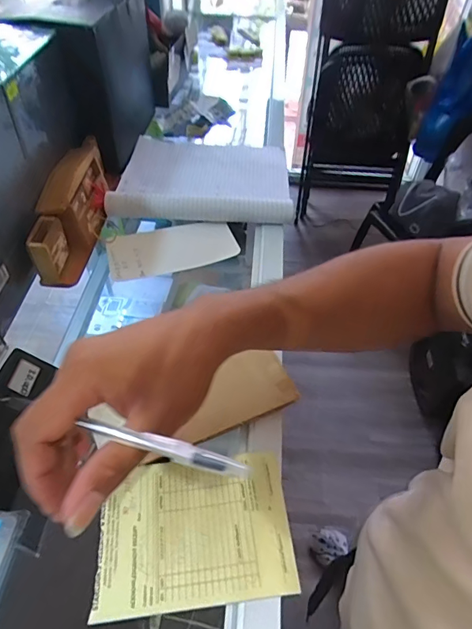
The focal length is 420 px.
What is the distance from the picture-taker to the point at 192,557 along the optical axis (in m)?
0.32

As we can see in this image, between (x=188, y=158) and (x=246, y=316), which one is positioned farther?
(x=188, y=158)

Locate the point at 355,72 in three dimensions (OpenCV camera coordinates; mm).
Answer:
(476, -961, 1661)

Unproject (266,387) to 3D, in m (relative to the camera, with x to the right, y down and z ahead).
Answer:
(0.029, 0.070, 0.406)

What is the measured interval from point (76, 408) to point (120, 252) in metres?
0.33

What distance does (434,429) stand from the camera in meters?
1.46

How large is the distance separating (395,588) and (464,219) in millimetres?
1607

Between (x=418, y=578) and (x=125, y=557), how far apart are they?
0.20 meters

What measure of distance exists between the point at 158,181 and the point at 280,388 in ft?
1.23

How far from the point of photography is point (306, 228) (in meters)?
2.13

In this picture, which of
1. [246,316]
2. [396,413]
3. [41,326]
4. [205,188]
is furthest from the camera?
[396,413]

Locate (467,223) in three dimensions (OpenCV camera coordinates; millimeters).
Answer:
(895, -352, 1635)

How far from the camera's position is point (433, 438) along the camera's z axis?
1.47m

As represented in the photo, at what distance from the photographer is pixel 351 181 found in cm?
219.0

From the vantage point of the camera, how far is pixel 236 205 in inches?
21.65

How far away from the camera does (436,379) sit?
4.622ft

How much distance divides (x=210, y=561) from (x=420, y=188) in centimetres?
155.3

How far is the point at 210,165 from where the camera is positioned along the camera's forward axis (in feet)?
2.12

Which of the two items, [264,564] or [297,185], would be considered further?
[297,185]

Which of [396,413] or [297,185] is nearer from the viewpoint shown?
[396,413]

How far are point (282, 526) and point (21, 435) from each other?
20.9 cm

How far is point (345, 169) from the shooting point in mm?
2142

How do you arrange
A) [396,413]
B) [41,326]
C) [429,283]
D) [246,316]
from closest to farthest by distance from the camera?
[246,316], [429,283], [41,326], [396,413]
